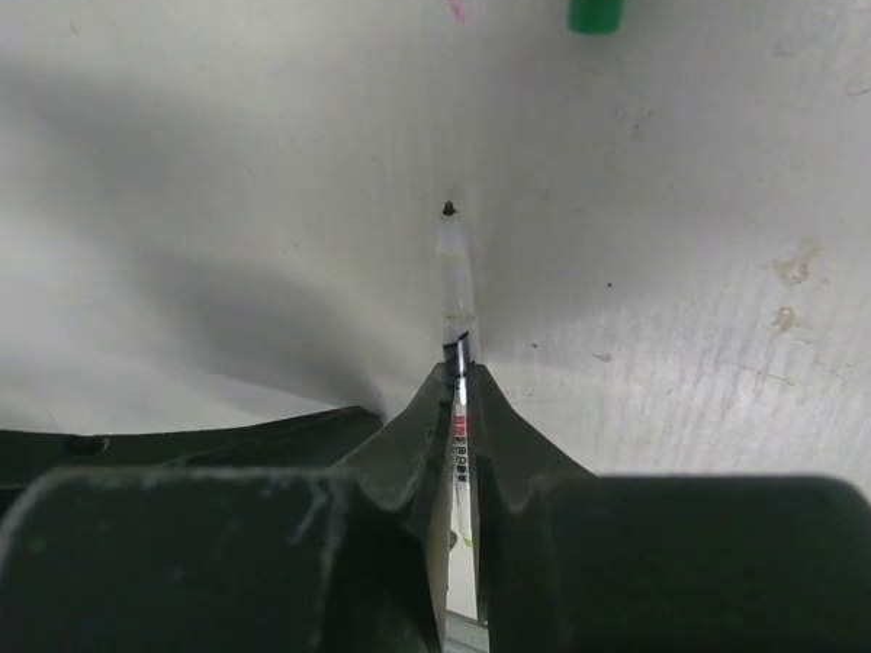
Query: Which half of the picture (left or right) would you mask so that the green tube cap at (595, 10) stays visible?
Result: Left.
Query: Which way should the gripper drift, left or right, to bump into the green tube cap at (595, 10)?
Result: Right.
